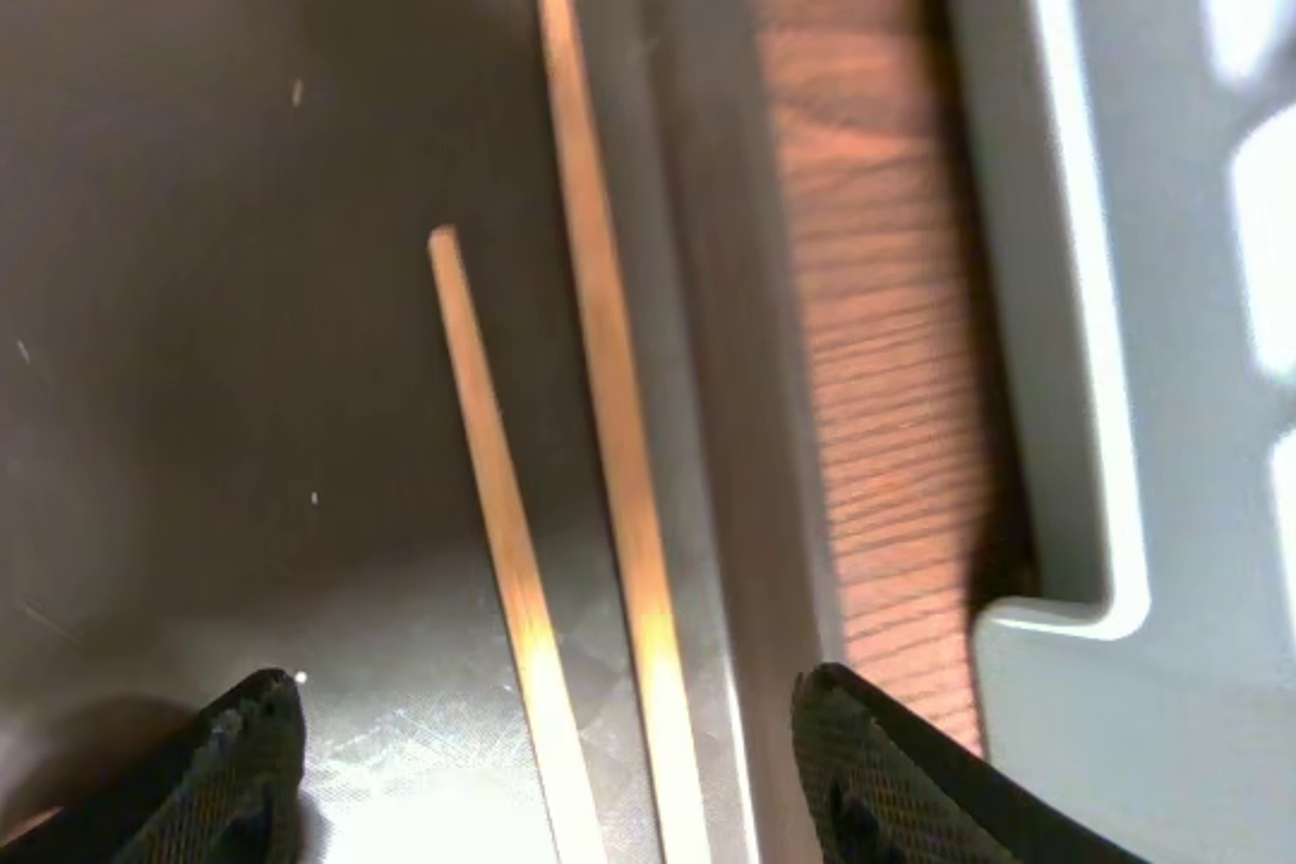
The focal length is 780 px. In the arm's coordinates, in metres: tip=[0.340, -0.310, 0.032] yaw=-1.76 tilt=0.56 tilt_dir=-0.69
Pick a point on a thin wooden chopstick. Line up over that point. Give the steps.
Thin wooden chopstick: at (531, 634)
Going straight down, the gripper lands at: (483, 642)
Error right in the image ≈ 0.008 m
Error up in the image ≈ 0.001 m
Image right, in the arm's axes = (cos(yaw), sin(yaw)) = (cos(-1.76), sin(-1.76)) = (-0.188, -0.982)
Image up, in the arm's axes = (-sin(yaw), cos(yaw)) = (0.982, -0.188)
Move = error right · image right + error up · image up = 0.008 · (-0.188, -0.982) + 0.001 · (0.982, -0.188) = (-0.001, -0.008) m
Target = tip + move = (0.340, -0.310) + (-0.001, -0.008) = (0.339, -0.318) m
Distance to move = √((-0.001)² + (-0.008)²) = 0.008 m
Lined up already (within 0.02 m)? 0.008 < 0.02, so yes
